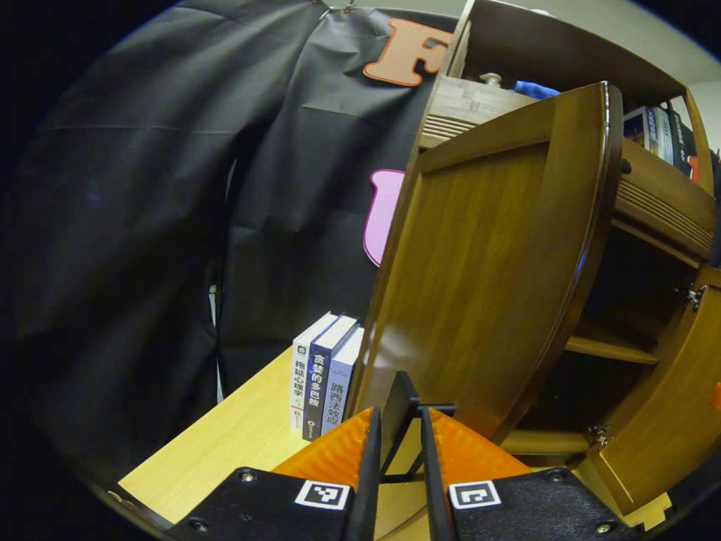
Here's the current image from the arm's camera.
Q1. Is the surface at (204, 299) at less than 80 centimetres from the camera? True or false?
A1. true

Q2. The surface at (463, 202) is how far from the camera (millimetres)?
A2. 209 millimetres

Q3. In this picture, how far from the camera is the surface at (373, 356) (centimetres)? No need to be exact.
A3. 35 centimetres

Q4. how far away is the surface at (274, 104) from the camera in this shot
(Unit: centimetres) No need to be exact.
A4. 52 centimetres

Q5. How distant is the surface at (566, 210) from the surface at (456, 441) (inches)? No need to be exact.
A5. 5 inches

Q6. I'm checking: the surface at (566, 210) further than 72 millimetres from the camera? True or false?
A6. true

